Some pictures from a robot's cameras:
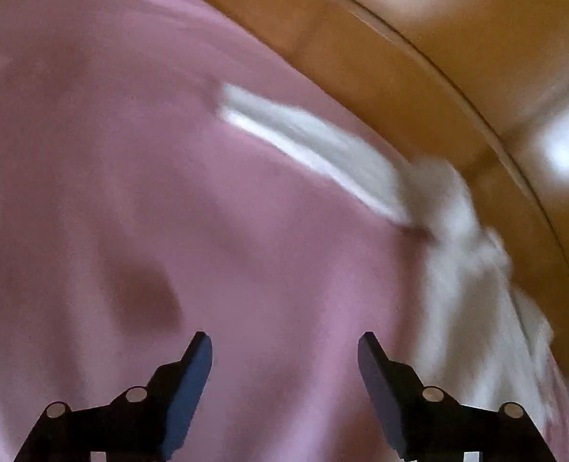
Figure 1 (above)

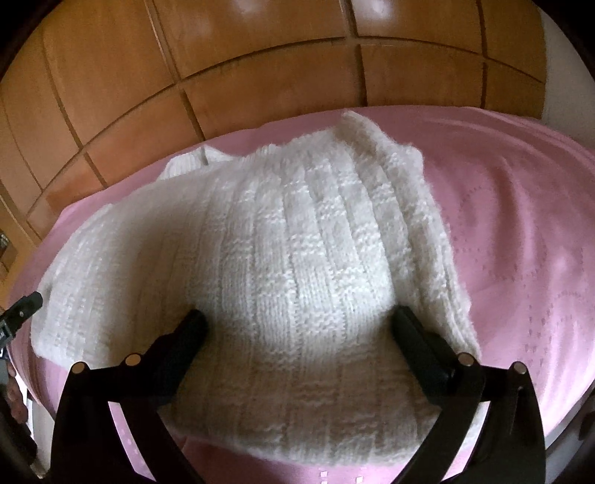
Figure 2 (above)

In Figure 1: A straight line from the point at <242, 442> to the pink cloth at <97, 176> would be 18.8 centimeters long.
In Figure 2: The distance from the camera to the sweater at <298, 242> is 11.6 centimeters.
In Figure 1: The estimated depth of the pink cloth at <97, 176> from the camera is 16.6 centimeters.
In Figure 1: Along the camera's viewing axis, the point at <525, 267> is 52.4 centimeters out.
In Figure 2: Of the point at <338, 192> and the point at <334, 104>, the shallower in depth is the point at <338, 192>.
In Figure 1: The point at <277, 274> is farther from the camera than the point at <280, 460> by 7.8 centimeters.
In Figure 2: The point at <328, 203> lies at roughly 12.8 centimeters from the camera.
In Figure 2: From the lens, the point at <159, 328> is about 10.9 centimeters away.
